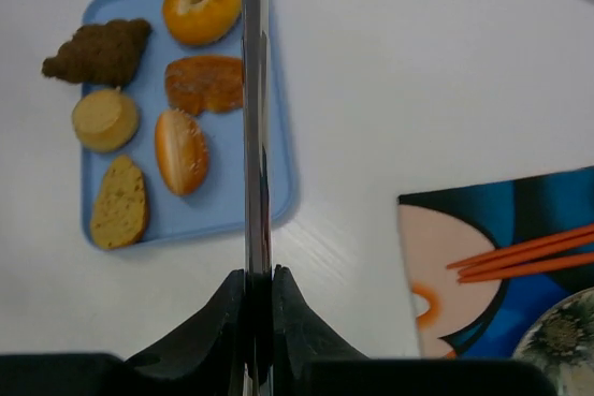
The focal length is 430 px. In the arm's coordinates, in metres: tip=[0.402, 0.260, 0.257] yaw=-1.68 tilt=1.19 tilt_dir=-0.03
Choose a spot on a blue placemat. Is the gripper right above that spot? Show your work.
Blue placemat: at (490, 214)
Spot straight below the gripper: (329, 322)
Gap right in the picture ≈ 0.136 m
Gap up in the picture ≈ 0.080 m
Picture right, in the arm's axes = (cos(yaw), sin(yaw)) = (cos(-1.68), sin(-1.68)) = (-0.109, -0.994)
Picture up, in the arm's axes = (-sin(yaw), cos(yaw)) = (0.994, -0.109)
Move = gap right * picture right + gap up * picture up = 0.136 * (-0.109, -0.994) + 0.080 * (0.994, -0.109) = (0.065, -0.144) m
New position = tip + move = (0.402, 0.260) + (0.065, -0.144) = (0.467, 0.116) m
Length of the move = sqrt(0.065^2 + (-0.144)^2) = 0.158 m
Lined up (within 0.02 m)? 0.158 >= 0.02, so no
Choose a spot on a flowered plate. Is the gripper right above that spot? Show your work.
Flowered plate: at (576, 337)
Spot straight below the gripper: (329, 322)
Gap right in the picture ≈ 0.180 m
Gap up in the picture ≈ -0.017 m
Picture right, in the arm's axes = (cos(yaw), sin(yaw)) = (cos(-1.68), sin(-1.68)) = (-0.109, -0.994)
Picture up, in the arm's axes = (-sin(yaw), cos(yaw)) = (0.994, -0.109)
Move = gap right * picture right + gap up * picture up = 0.180 * (-0.109, -0.994) + (-0.017) * (0.994, -0.109) = (-0.037, -0.177) m
New position = tip + move = (0.402, 0.260) + (-0.037, -0.177) = (0.365, 0.083) m
Length of the move = sqrt((-0.037)^2 + (-0.177)^2) = 0.181 m
Lined up (within 0.02 m)? 0.181 >= 0.02, so no
